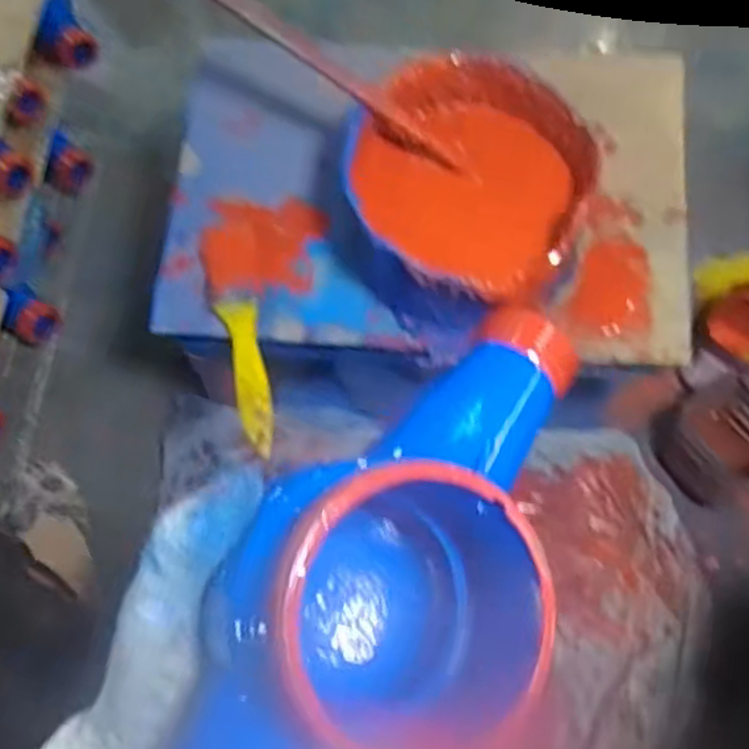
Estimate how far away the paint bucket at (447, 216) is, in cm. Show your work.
Edges: (460, 55), (460, 354)
Physical size across the view: about 20.2 cm
Apparent size = 354 - 55 = 299 px
Focal length: about 830 px
Depth = focal length * physical size / apparent size = 830 * 20.2 / 299 = 56.1 cm
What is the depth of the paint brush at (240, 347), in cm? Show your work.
Edges: (207, 263), (251, 447)
Physical size across the view: about 13.1 cm
Apparent size = sqrt((251 - 207)^2 + (447 - 263)^2) = 189 px
Depth = focal length * physical size / apparent size = 830 * 13.1 / 189 = 57.5 cm
